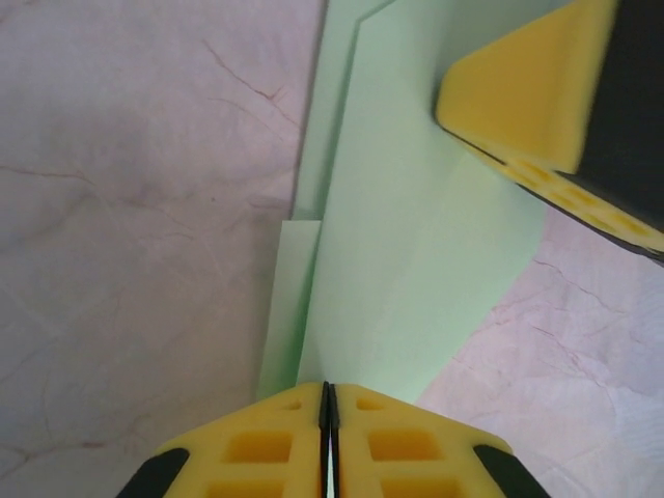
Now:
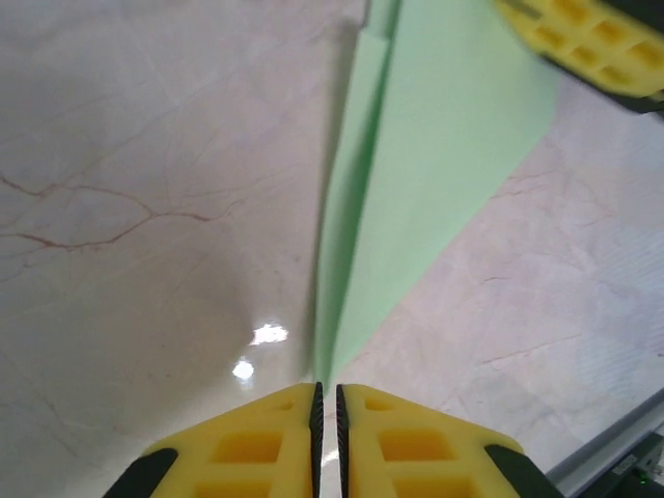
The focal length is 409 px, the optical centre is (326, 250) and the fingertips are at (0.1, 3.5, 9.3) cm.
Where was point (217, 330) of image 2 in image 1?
out of view
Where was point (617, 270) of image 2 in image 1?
[639, 368]
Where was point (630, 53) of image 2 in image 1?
[610, 216]
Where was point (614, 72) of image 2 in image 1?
[600, 221]
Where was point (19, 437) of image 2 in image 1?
out of view
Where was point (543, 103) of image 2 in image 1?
[529, 223]
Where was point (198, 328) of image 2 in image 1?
out of view
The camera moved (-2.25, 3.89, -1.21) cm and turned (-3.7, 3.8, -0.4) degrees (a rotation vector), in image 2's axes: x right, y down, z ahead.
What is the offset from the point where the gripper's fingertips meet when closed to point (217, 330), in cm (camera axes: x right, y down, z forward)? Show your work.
Match in image 1: out of view, so can't triangulate
Depth ≈ 9.6 cm
Right of the camera = (x − centre x) × depth ÷ focal length = (217 − 326) × 9.6 ÷ 409 = -2.6 cm
Down from the camera = (y − centre y) × depth ÷ focal length = (330 − 250) × 9.6 ÷ 409 = 1.9 cm
Offset = (right, down, depth) − fingertips = (-2.6, 1.9, 9.6) − (0.1, 3.5, 9.3) = (-2.7, -1.6, 0.3) cm
Would closing now pinch that exact spot? maybe
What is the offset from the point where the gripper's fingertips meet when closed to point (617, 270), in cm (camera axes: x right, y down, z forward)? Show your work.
Match in image 1: (639, 368)
Lens distortion: small
Corrected for the turn = (639, 368) rotated by (3.7, -3.8, 0.4) degrees = (593, 337)
Parallax in y = 337 − 270 = 67 px
Pixels from centre = 337 − 250 = 87 px
Depth = (focal length × move down − pixels from centre × move ahead) ÷ parallax = (409 × 3.89 − 87 × (-1.21)) ÷ 67 = (1591.01 − (-105.27)) ÷ 67 = 1696.28 ÷ 67 = 25.3 cm
Right of the camera ≈ 18.3 cm
Down from the camera ≈ 1.3 cm
Offset = (right, down, depth) − fingertips = (18.3, 1.3, 25.3) − (0.1, 3.5, 9.3) = (18.2, -2.2, 16.0) cm
Would closing now pinch that exact spot? no
